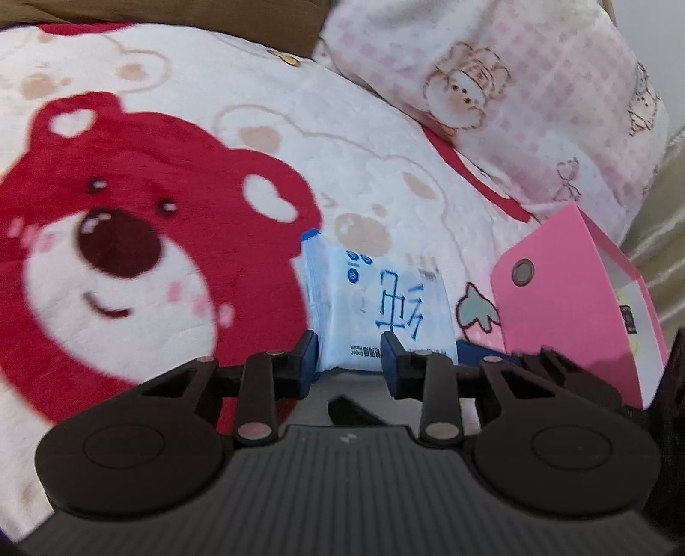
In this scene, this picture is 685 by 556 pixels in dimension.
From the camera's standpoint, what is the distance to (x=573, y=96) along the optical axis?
1.044 feet

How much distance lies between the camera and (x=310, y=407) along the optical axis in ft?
0.494

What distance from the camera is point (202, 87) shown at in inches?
8.59

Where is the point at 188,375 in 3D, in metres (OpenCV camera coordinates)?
(-0.048, 0.034, 0.085)

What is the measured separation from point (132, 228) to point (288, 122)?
159mm

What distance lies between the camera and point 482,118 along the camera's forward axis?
354 mm

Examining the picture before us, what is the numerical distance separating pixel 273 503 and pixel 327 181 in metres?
0.223

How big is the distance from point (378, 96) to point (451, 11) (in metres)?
0.148

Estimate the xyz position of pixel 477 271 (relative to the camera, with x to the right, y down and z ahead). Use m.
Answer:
(0.122, 0.007, 0.281)

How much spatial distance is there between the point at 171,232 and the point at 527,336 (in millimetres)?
268

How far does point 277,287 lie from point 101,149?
0.149 m

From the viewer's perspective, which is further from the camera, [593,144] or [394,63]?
[593,144]

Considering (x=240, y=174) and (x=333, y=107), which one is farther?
(x=333, y=107)

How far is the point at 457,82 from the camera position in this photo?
0.328 m

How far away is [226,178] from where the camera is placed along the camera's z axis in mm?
192

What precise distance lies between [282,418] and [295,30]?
0.373 m

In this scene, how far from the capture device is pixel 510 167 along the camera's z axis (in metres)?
0.390

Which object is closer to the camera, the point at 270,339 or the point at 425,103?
the point at 270,339

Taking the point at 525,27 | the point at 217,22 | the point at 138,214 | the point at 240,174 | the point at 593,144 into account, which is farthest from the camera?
the point at 593,144

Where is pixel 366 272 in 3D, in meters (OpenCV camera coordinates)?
(0.010, 0.004, 0.163)

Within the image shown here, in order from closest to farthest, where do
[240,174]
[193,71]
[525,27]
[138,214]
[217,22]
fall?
[138,214] → [240,174] → [193,71] → [217,22] → [525,27]

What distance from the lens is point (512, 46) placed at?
29.4 cm

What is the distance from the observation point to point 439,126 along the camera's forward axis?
369 millimetres
